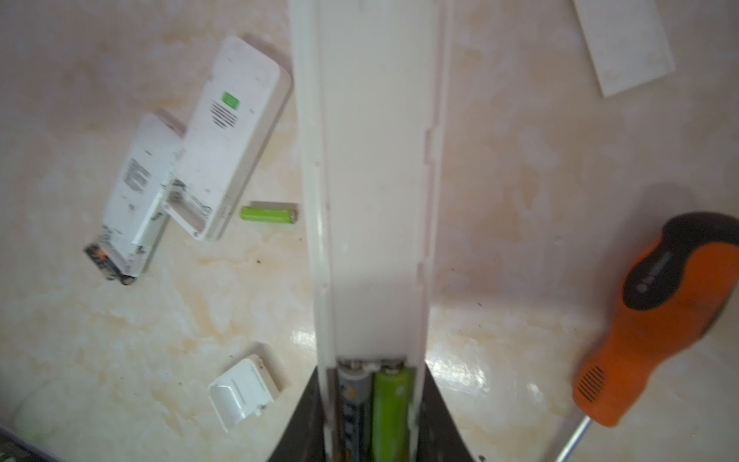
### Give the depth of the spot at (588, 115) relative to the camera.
13.8 cm

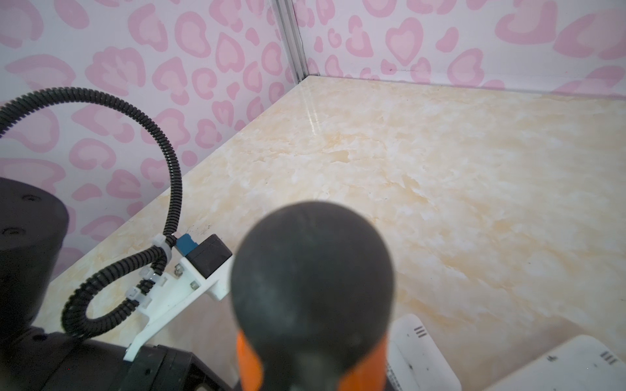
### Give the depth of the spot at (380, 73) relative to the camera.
49.4 cm

